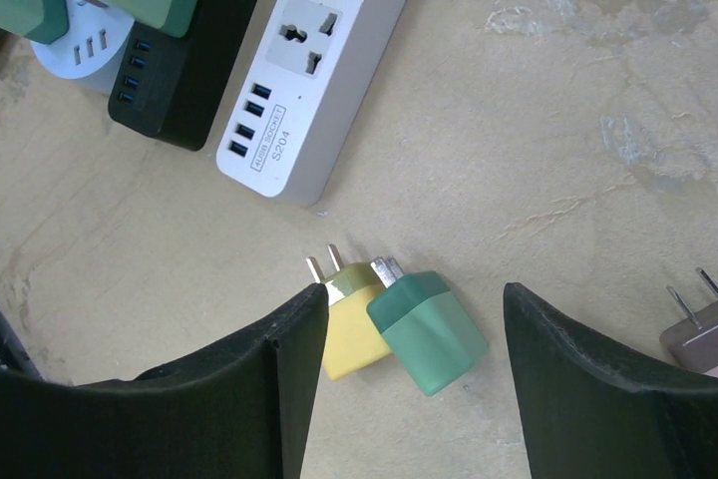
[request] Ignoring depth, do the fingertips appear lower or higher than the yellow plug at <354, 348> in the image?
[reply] higher
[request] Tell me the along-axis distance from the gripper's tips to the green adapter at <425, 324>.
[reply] about 7 millimetres
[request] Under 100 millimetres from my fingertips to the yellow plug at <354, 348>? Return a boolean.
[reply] true
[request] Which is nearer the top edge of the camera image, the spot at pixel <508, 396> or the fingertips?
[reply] the fingertips
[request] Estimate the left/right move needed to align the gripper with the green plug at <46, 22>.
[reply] 226 millimetres left
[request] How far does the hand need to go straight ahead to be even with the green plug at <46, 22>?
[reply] about 189 millimetres
